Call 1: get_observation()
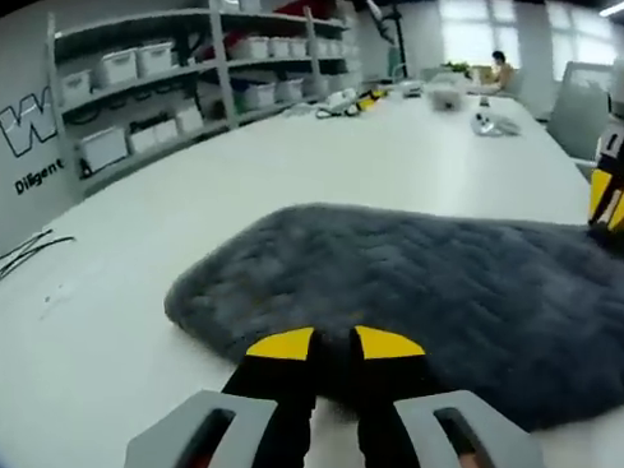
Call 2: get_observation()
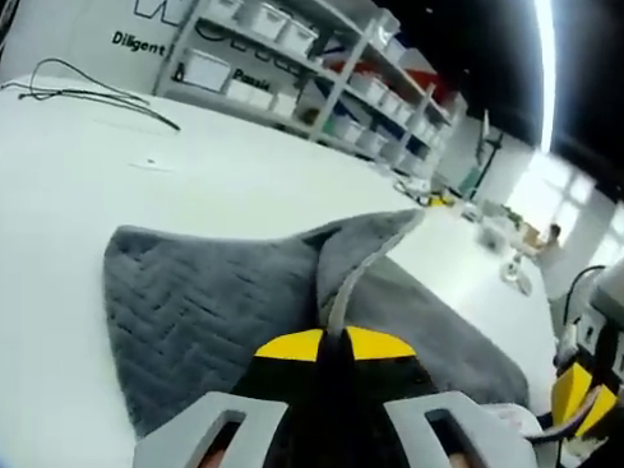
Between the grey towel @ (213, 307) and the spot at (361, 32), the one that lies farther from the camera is the spot at (361, 32).
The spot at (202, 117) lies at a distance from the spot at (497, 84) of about fifteen feet.
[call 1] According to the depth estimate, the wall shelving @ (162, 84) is seven feet from the camera.
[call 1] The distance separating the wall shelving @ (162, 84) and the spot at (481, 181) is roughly nine feet.
